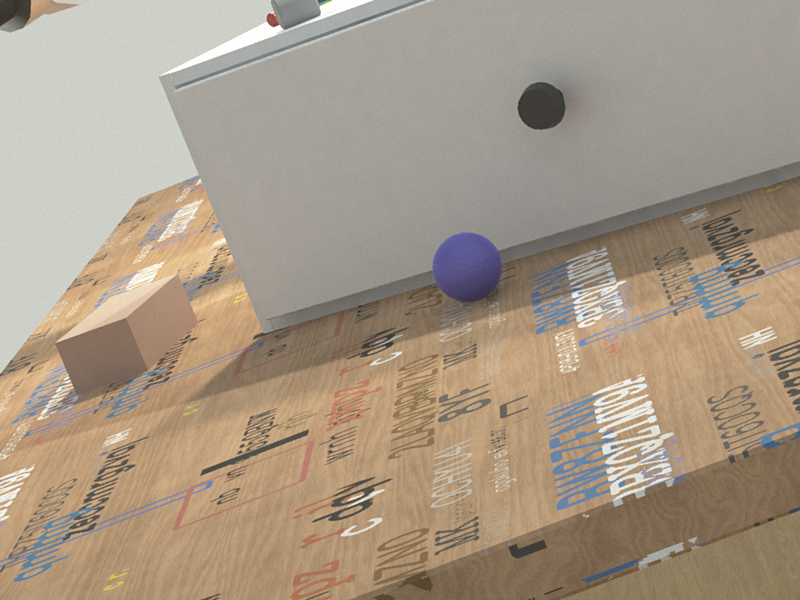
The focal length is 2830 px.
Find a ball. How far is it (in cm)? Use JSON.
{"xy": [467, 267], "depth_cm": 159.4}
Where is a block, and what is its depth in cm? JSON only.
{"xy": [127, 334], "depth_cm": 183.0}
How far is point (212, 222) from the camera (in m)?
2.496
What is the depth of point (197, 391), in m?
1.686
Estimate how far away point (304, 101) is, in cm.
171.4
